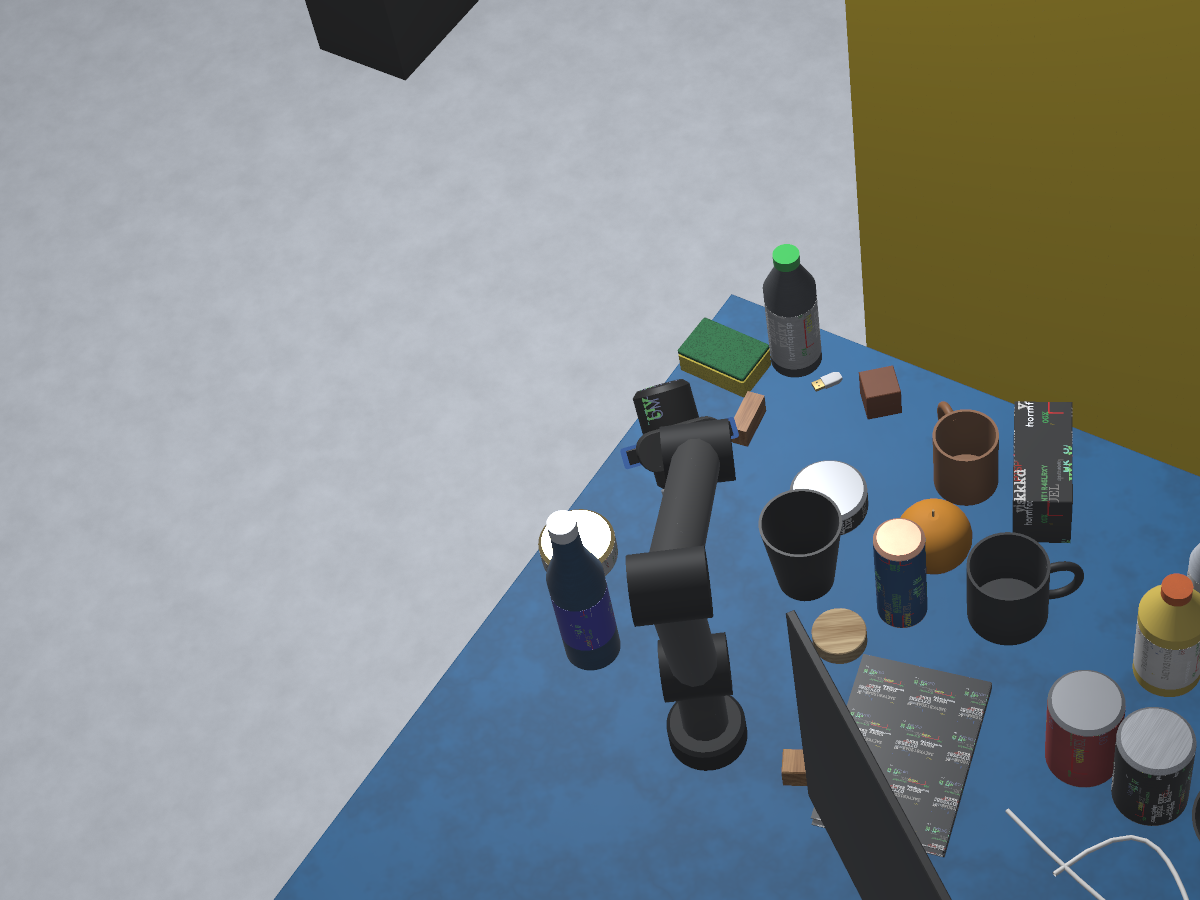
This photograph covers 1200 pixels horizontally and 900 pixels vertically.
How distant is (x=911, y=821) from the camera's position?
2185 millimetres

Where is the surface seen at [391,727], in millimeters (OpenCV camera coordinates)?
(-295, 393, 3135)

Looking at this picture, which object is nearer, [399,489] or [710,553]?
[710,553]

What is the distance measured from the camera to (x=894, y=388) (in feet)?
8.150

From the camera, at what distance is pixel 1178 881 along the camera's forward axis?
6.956 ft

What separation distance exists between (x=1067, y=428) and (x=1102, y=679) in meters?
0.336

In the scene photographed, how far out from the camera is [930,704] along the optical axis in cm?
226.2

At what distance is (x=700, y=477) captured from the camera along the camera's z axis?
2050 millimetres

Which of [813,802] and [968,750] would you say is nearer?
[813,802]

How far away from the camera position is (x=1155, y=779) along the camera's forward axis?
2.086 meters

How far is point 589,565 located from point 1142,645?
558mm

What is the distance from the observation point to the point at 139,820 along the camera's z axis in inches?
121.98

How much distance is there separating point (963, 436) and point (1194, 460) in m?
0.623

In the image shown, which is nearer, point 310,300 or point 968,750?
point 968,750

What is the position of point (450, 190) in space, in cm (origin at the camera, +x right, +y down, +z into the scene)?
(-25.5, -44.2, 376.9)

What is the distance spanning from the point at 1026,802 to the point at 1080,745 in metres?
0.101

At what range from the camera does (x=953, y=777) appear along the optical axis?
220.8cm
